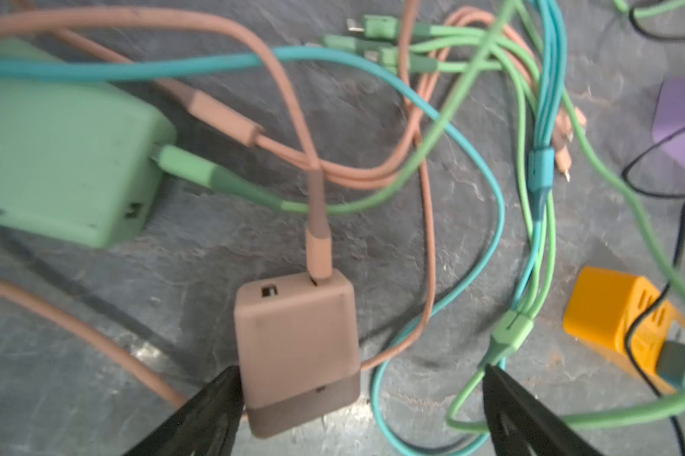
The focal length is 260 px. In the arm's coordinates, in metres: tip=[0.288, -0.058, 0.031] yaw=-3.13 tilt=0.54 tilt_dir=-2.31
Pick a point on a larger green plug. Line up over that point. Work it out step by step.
Larger green plug: pixel (71, 165)
Going straight down, the gripper lands at: (360, 375)
Error right in the picture ≈ -0.079 m
Error up in the picture ≈ 0.070 m
Picture right, in the arm's axes = (cos(yaw), sin(yaw)) = (cos(-3.13), sin(-3.13)) = (-1.000, -0.012)
Picture up, in the arm's axes = (-sin(yaw), cos(yaw)) = (0.012, -1.000)
Move = error right · picture right + error up · picture up = -0.079 · (-1.000, -0.012) + 0.070 · (0.012, -1.000) = (0.080, -0.069) m
Target = tip + move = (0.288, -0.058) + (0.080, -0.069) = (0.368, -0.127) m
Distance to move = √(0.080² + (-0.069)²) = 0.106 m
Already lined up (within 0.02 m)? 0.106 ≥ 0.02, so no
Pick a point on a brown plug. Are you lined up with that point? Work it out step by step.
Brown plug: pixel (295, 334)
Going straight down, the gripper lands at: (360, 375)
Error right in the picture ≈ -0.023 m
Error up in the picture ≈ 0.019 m
Picture right, in the arm's axes = (cos(yaw), sin(yaw)) = (cos(-3.13), sin(-3.13)) = (-1.000, -0.012)
Picture up, in the arm's axes = (-sin(yaw), cos(yaw)) = (0.012, -1.000)
Move = error right · picture right + error up · picture up = -0.023 · (-1.000, -0.012) + 0.019 · (0.012, -1.000) = (0.023, -0.019) m
Target = tip + move = (0.288, -0.058) + (0.023, -0.019) = (0.311, -0.077) m
Distance to move = √(0.023² + (-0.019)²) = 0.030 m
Lined up (within 0.02 m)? 0.030 ≥ 0.02, so no
